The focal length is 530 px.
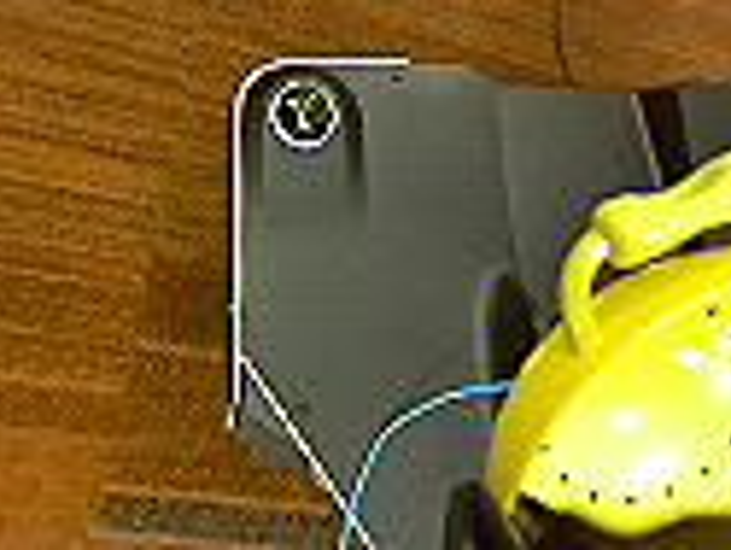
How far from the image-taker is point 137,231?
0.615m

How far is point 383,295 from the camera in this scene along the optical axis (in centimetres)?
43.6

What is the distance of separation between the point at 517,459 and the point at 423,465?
0.308m

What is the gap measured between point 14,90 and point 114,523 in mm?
539

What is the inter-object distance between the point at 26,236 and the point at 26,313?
0.087m

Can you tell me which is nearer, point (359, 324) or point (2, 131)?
point (359, 324)

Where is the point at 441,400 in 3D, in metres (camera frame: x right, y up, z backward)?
(0.061, -0.101, -0.423)

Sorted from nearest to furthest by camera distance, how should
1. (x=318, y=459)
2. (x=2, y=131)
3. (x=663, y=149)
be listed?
(x=318, y=459) → (x=663, y=149) → (x=2, y=131)

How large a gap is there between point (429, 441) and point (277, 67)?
0.335 meters

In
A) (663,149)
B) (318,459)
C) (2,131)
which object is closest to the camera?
(318,459)

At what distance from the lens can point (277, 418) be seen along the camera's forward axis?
0.414m

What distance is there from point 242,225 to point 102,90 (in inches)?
13.17

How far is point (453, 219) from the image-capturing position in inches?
17.91

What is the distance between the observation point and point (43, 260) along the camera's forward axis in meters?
0.621

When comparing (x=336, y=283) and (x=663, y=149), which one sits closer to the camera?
(x=336, y=283)

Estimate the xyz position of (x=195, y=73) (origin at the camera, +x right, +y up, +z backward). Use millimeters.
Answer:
(-188, 225, -601)

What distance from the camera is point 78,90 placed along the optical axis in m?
0.635

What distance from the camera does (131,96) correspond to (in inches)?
24.55

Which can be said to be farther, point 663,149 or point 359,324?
point 663,149

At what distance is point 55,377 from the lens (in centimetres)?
61.4

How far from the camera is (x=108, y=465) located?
61.8 cm

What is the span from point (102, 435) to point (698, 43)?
3.087 ft

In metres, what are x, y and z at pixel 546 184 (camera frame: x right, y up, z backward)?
(0.179, 0.089, -0.514)
